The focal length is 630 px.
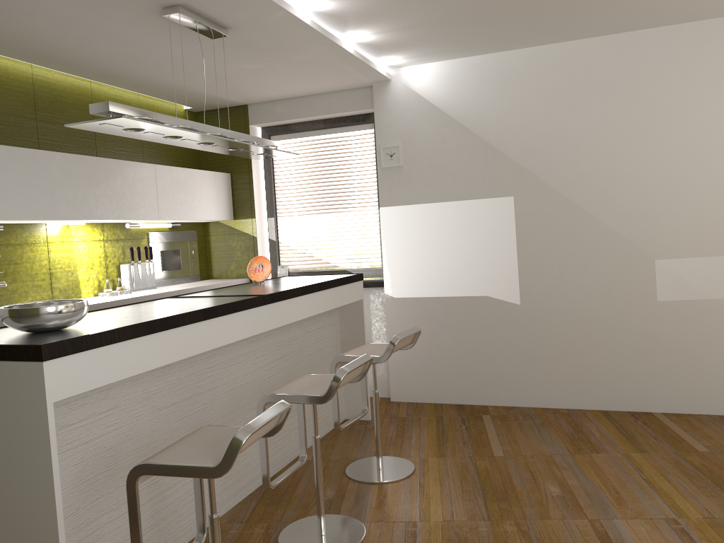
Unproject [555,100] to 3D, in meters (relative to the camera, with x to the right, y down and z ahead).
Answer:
(1.44, -1.27, 4.67)

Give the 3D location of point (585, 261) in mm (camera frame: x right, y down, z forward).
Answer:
(1671, -77, 4683)

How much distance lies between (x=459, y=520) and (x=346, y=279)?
1.90m

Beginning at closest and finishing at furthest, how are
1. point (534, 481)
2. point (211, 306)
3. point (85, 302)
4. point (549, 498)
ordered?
point (85, 302) < point (211, 306) < point (549, 498) < point (534, 481)

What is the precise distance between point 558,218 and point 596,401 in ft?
4.61

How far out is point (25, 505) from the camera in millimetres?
2111

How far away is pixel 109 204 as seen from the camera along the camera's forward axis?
437 cm

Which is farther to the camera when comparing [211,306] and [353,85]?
[353,85]

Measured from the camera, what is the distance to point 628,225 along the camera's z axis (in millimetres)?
4558

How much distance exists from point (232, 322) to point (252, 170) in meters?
2.94

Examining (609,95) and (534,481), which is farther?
(609,95)

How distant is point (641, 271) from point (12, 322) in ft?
13.2

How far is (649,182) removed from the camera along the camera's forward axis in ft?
14.7

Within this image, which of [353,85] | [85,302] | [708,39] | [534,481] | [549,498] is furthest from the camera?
[353,85]

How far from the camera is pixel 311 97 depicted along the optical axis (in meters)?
5.49

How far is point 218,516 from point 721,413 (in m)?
3.80

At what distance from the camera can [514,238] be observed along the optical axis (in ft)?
15.9

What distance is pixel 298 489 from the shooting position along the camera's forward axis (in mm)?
3576

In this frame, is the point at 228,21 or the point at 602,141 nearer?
the point at 228,21

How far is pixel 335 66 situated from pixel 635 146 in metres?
2.24

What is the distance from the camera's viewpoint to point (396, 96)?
201 inches

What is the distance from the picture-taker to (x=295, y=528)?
3.07m

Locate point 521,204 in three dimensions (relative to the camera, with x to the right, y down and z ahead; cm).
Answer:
(122, -51, 482)
